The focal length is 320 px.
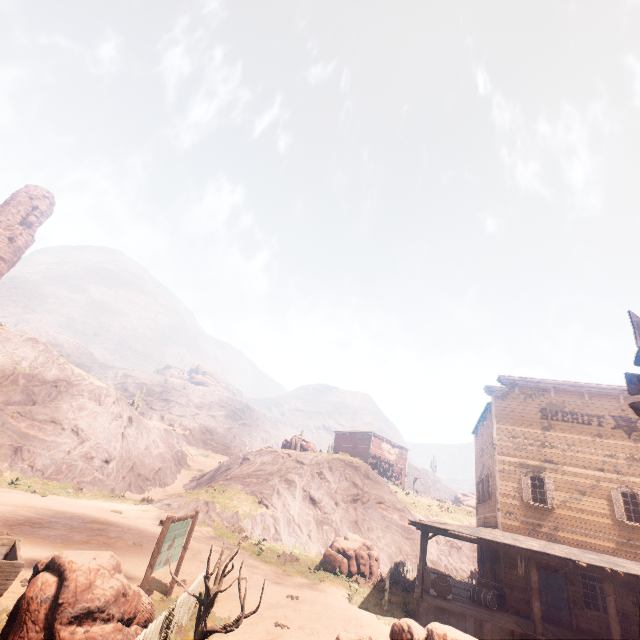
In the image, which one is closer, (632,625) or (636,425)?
(632,625)

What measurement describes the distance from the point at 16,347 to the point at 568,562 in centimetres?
4956

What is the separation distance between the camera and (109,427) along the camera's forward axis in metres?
33.0

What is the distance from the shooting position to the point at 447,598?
14641 millimetres

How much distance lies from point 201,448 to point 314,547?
128 ft

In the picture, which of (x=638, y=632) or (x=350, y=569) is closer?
(x=638, y=632)

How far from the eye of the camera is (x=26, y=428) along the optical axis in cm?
2781

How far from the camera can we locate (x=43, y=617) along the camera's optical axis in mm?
5113

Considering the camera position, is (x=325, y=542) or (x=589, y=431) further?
(x=325, y=542)

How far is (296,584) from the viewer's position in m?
15.0

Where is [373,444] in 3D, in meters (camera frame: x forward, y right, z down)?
(49.66, 8.30, 19.32)

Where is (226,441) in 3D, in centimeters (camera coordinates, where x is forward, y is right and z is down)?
(6166, -1802, 2341)

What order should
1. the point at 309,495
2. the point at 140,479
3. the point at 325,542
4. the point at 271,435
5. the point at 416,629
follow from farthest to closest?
the point at 271,435
the point at 140,479
the point at 309,495
the point at 325,542
the point at 416,629

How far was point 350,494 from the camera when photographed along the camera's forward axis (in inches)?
1196

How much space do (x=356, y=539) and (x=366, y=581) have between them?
3585mm

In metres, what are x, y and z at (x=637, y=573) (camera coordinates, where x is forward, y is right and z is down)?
(11.91, 11.81, 9.43)

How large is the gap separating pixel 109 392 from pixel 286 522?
81.5ft

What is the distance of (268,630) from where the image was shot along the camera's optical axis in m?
9.45

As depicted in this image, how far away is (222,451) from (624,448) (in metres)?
57.1

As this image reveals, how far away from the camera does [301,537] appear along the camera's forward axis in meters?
25.3

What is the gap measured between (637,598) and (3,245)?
82864 mm

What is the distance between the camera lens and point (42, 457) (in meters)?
26.8

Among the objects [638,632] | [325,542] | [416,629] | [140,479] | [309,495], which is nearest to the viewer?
[416,629]
